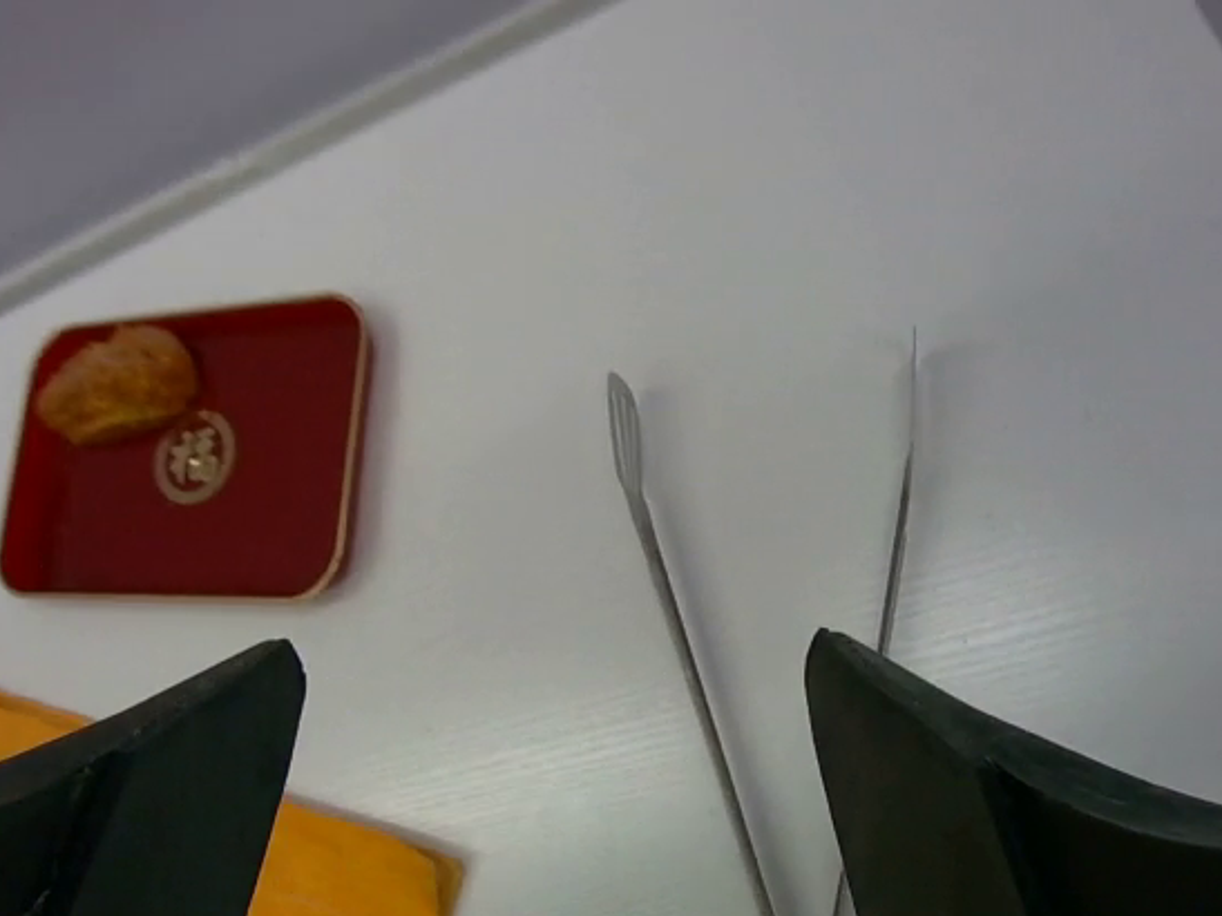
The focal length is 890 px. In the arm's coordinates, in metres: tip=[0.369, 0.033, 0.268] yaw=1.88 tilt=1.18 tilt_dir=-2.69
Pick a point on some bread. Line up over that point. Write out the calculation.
Bread: at (123, 385)
Spot straight below the gripper: (764, 736)
Offset right in the picture ≈ -0.335 m
Offset up in the picture ≈ 0.198 m
Picture right, in the arm's axes = (cos(yaw), sin(yaw)) = (cos(1.88), sin(1.88)) = (-0.304, 0.953)
Picture up, in the arm's axes = (-sin(yaw), cos(yaw)) = (-0.953, -0.304)
Move = offset right * picture right + offset up * picture up = -0.335 * (-0.304, 0.953) + 0.198 * (-0.953, -0.304) = (-0.087, -0.379) m
Target = tip + move = (0.369, 0.033) + (-0.087, -0.379) = (0.282, -0.346) m
Length of the move = sqrt((-0.087)^2 + (-0.379)^2) = 0.389 m
Lined up before the move (within 0.02 m)? 0.389 >= 0.02, so no
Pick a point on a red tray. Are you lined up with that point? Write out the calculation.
Red tray: at (233, 501)
Spot straight below the gripper: (764, 736)
Offset right in the picture ≈ -0.278 m
Offset up in the picture ≈ 0.133 m
Picture right, in the arm's axes = (cos(yaw), sin(yaw)) = (cos(1.88), sin(1.88)) = (-0.304, 0.953)
Picture up, in the arm's axes = (-sin(yaw), cos(yaw)) = (-0.953, -0.304)
Move = offset right * picture right + offset up * picture up = -0.278 * (-0.304, 0.953) + 0.133 * (-0.953, -0.304) = (-0.042, -0.305) m
Target = tip + move = (0.369, 0.033) + (-0.042, -0.305) = (0.327, -0.272) m
Length of the move = sqrt((-0.042)^2 + (-0.305)^2) = 0.308 m
Lined up (within 0.02 m)? 0.308 >= 0.02, so no
